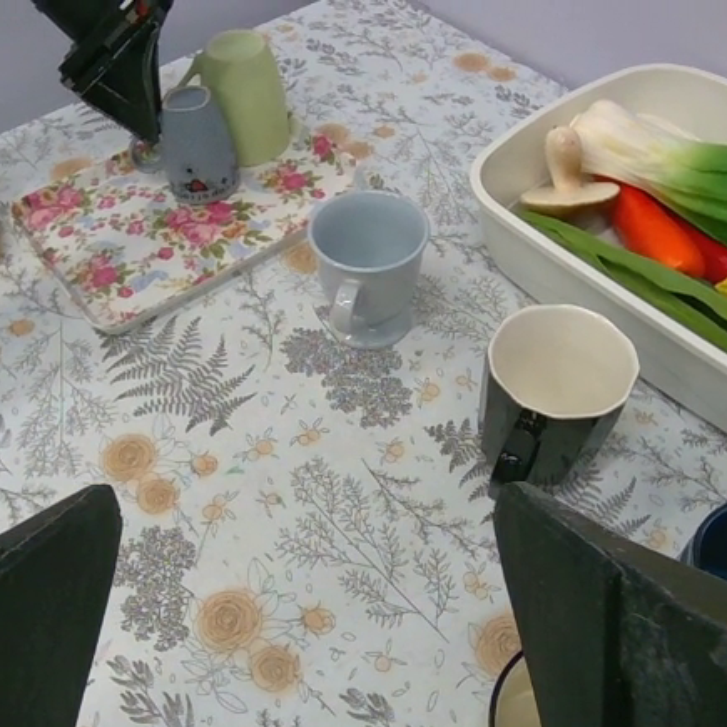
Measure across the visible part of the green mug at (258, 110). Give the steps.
Physical size: about 11.6 cm
Opposite edges: (208, 43), (287, 147)
Apparent size = sqrt((287 - 208)^2 + (147 - 43)^2) = 131 px
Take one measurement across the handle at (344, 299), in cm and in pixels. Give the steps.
Physical size: about 3.7 cm
Opposite edges: (339, 332), (348, 280)
Apparent size = sqrt((348 - 339)^2 + (332 - 280)^2) = 53 px
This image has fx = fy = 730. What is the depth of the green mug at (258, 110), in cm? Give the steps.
Depth = focal length * physical size / apparent size = 730 * 11.6 / 131 = 64.6 cm
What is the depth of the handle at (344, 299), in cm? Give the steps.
Depth = focal length * physical size / apparent size = 730 * 3.7 / 53 = 51.0 cm
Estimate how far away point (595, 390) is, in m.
0.422
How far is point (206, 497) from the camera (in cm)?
50.3
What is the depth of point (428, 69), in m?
0.802
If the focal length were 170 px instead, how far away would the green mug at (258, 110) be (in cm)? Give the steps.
Depth = focal length * physical size / apparent size = 170 * 11.6 / 131 = 15.1 cm
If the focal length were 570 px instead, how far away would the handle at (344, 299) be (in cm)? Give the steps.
Depth = focal length * physical size / apparent size = 570 * 3.7 / 53 = 39.8 cm
